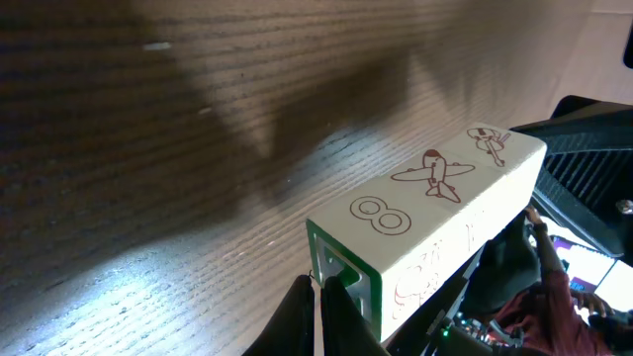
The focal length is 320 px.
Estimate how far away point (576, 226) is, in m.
0.142
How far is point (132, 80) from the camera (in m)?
0.065
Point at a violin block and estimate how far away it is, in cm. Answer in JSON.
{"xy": [399, 231], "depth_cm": 9.1}
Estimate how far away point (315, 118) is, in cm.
11.3
